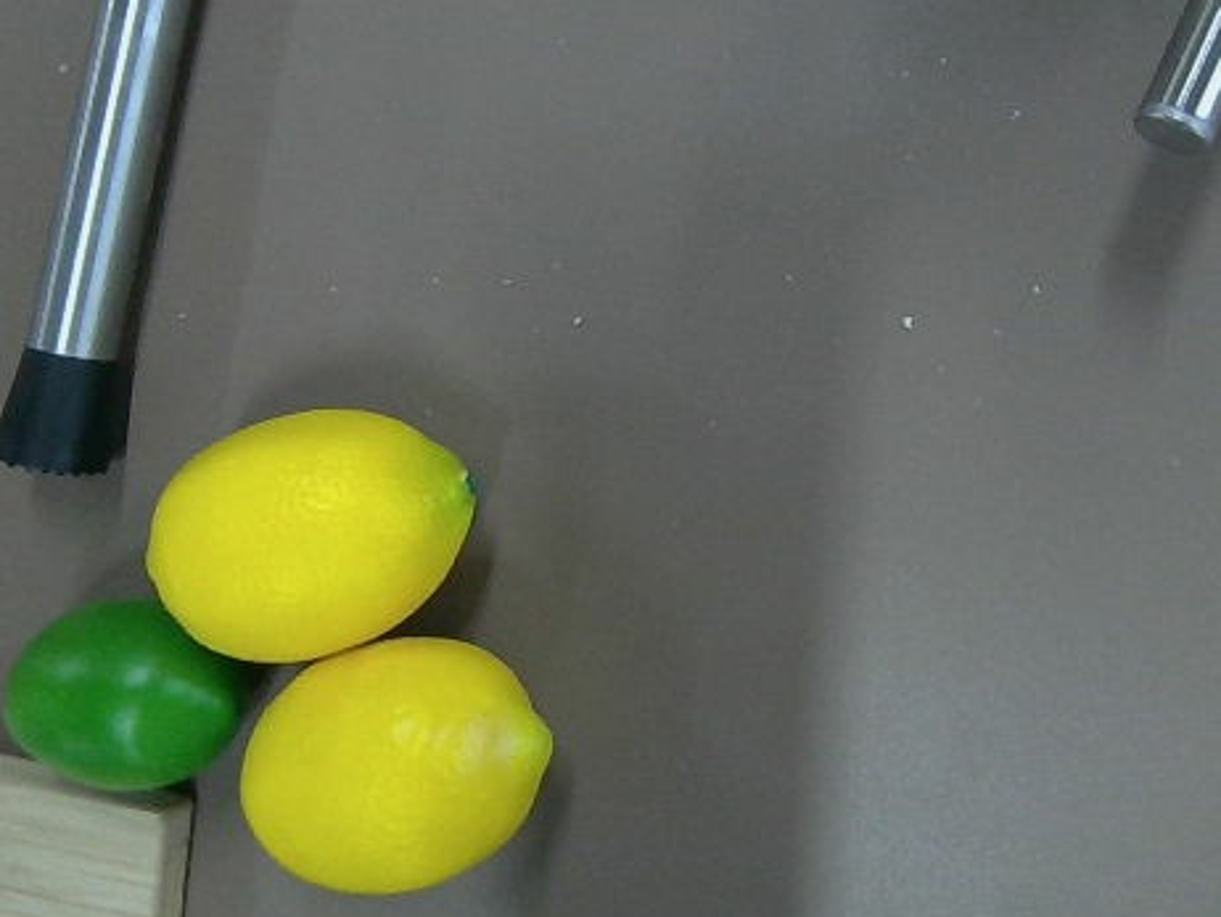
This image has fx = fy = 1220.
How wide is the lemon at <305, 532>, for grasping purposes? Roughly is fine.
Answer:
8 cm.
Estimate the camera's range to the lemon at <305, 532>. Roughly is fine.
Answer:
32 cm.
